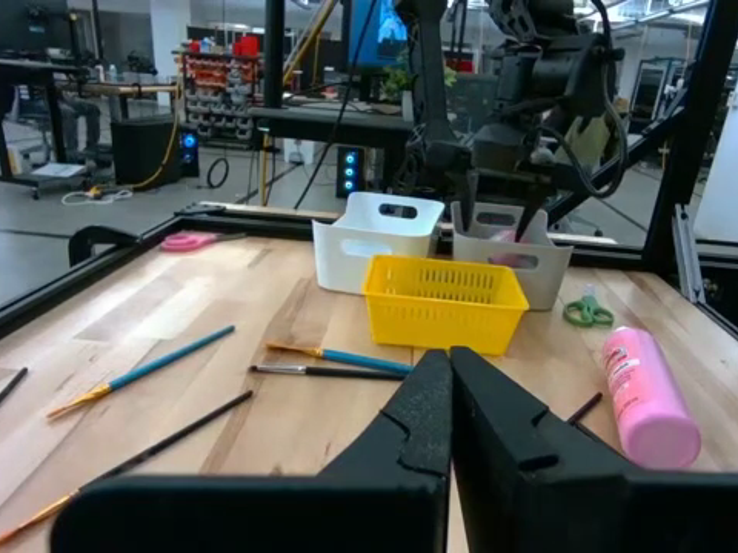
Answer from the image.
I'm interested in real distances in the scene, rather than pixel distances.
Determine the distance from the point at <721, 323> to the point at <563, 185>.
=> About 25.9 cm
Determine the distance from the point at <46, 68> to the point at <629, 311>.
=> About 407.1 cm
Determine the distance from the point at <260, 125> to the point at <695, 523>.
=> About 127.6 cm
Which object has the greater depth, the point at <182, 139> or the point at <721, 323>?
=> The point at <182, 139>
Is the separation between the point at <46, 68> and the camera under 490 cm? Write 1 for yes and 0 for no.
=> 1
